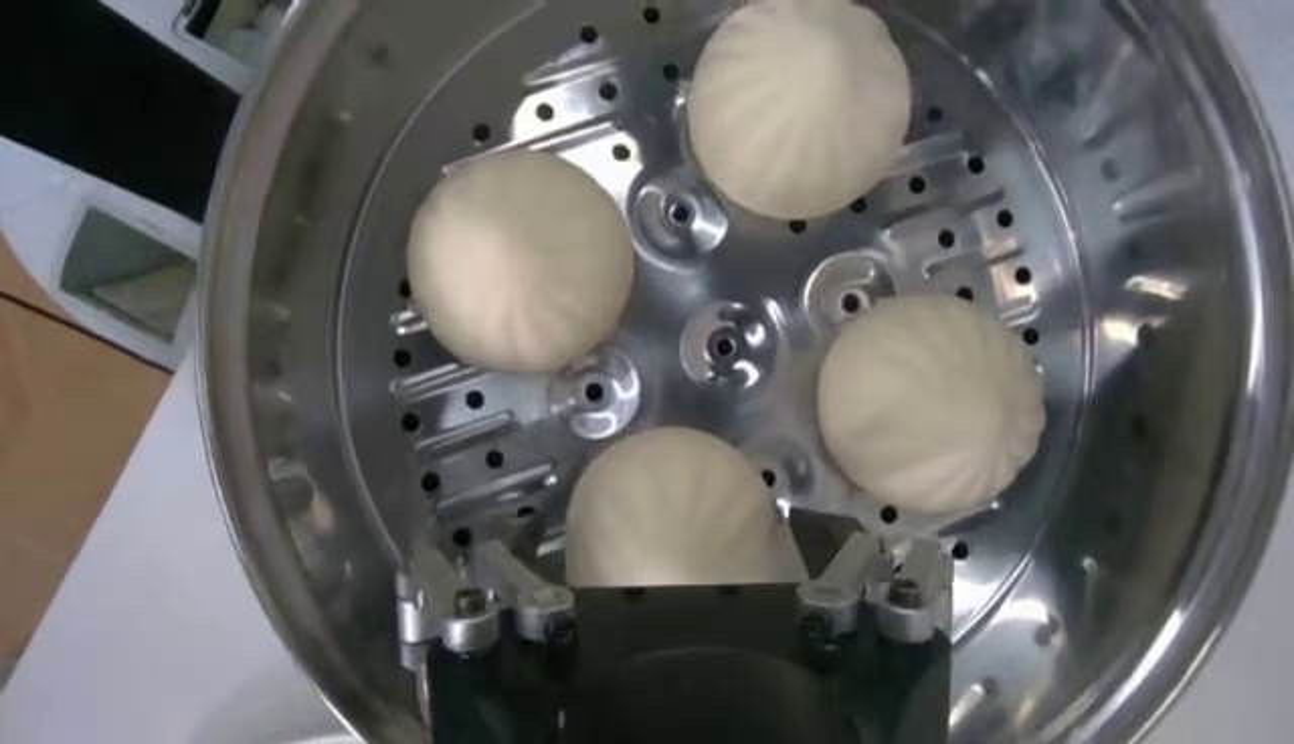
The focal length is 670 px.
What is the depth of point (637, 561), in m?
0.227
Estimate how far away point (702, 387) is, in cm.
24.9
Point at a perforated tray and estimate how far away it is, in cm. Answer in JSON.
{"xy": [728, 334], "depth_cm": 25.0}
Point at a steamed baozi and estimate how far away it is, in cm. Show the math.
Pixel: (674, 516)
Edges: (569, 509), (775, 504)
Size in the image = sqrt((775 - 569)^2 + (509 - 504)^2) = 206 px
True size: about 7.4 cm
Depth = focal length * true size / size in the image = 670 * 7.4 / 206 = 24.1 cm
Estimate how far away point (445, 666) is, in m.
0.144
